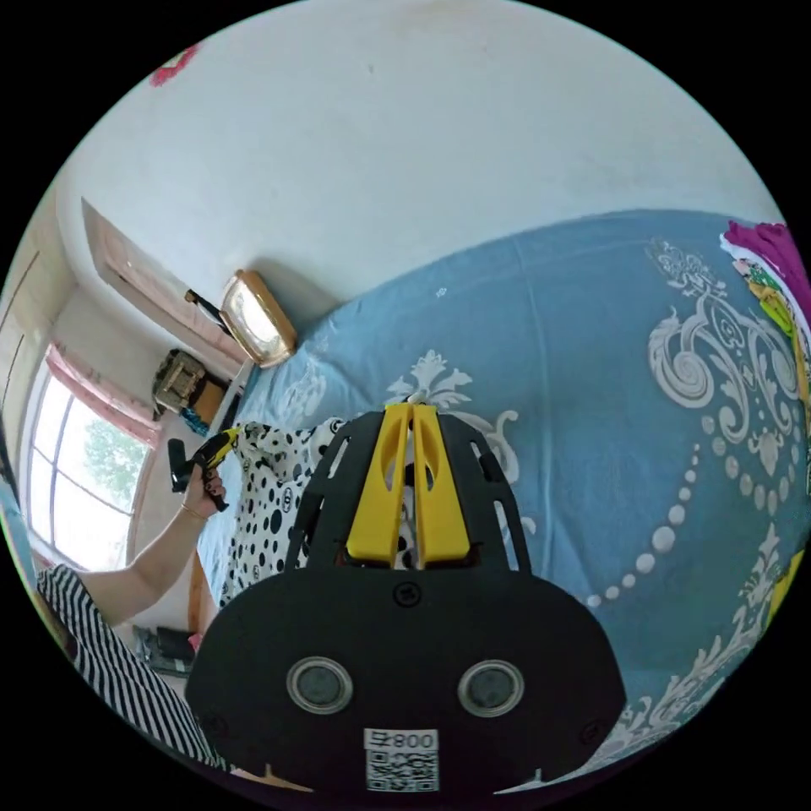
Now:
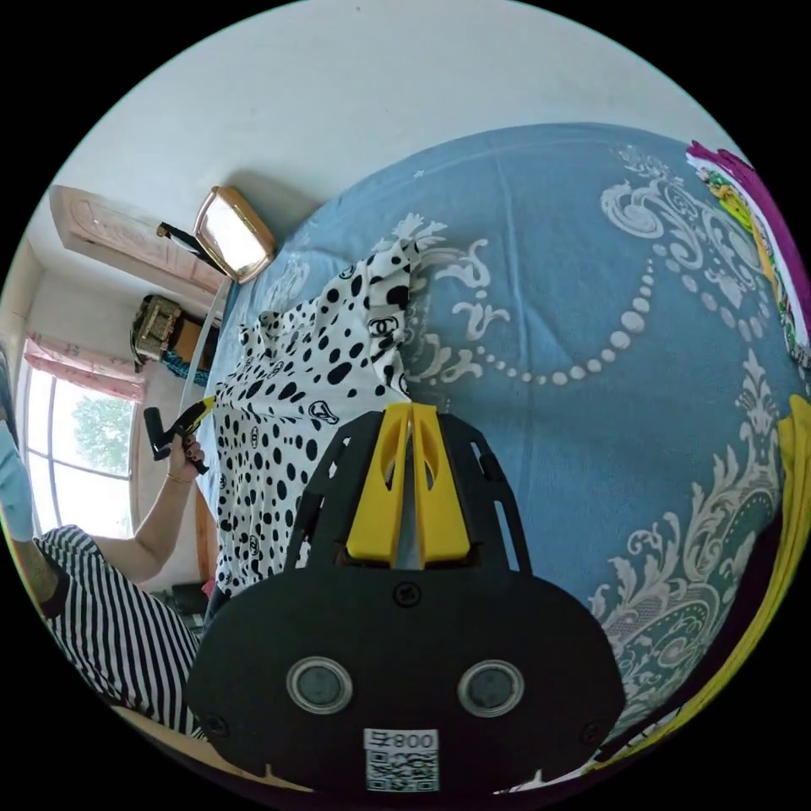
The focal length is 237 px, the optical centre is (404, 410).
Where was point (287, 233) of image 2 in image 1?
[308, 328]
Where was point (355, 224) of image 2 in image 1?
[373, 345]
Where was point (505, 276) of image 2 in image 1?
[535, 473]
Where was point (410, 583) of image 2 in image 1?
on the gripper
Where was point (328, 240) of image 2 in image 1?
[346, 356]
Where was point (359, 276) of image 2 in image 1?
hidden
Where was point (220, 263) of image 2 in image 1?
[243, 343]
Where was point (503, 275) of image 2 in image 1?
[532, 471]
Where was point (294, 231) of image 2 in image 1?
[314, 328]
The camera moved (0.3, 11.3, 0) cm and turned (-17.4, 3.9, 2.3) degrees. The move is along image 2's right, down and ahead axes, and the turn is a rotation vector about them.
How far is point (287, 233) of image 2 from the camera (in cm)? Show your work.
Match in image 1: (308, 328)
Lens distortion: too large to triangulate
Estimated depth ≈ 59.2 cm
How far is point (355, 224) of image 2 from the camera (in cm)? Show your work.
Match in image 1: (373, 345)
Lens distortion: too large to triangulate
Estimated depth ≈ 35.5 cm
